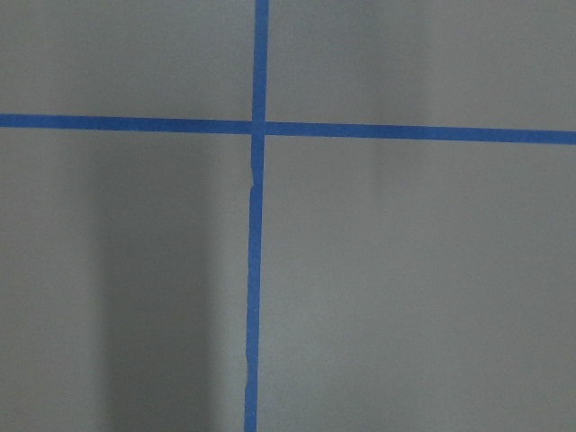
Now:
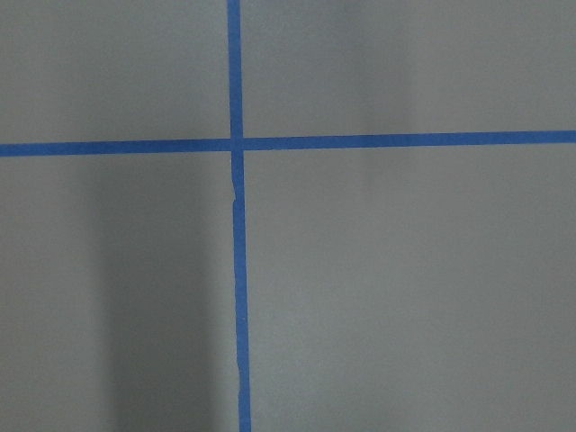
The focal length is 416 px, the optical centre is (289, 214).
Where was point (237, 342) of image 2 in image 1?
[246, 334]
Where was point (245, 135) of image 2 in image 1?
[267, 118]
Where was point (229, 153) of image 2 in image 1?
[249, 136]
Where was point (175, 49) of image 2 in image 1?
[198, 22]
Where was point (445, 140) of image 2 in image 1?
[476, 136]
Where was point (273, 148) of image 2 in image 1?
[295, 134]
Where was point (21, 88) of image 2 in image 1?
[31, 55]
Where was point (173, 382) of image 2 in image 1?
[178, 372]
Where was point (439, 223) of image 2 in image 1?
[464, 222]
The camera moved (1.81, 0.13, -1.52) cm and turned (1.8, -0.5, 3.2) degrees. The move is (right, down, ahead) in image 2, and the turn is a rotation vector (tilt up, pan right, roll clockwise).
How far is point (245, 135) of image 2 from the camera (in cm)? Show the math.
In image 1: (267, 118)
Lens distortion: small
Without the rotation = (267, 118) rotated by (-1.8, 0.5, -3.2) degrees = (266, 133)
Shift in x = 266 - 245 = 21 px
Pixels from centre = 266 - 289 = -23 px
Depth = (focal length * move right - pixels from centre * move ahead) / shift = (416 * 1.81 - (-23) * (-1.52)) / 21 = (752.96 - 34.96) / 21 = 718 / 21 = 34.2 cm
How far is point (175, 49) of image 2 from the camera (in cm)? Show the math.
In image 1: (198, 22)
Lens distortion: small
Without the rotation = (198, 22) rotated by (-1.8, 0.5, -3.2) degrees = (193, 43)
Shift in x = 193 - 175 = 18 px
Pixels from centre = 193 - 289 = -96 px
Depth = (focal length * move right - pixels from centre * move ahead) / shift = (416 * 1.81 - (-96) * (-1.52)) / 18 = (752.96 - 145.92) / 18 = 607.04 / 18 = 33.7 cm
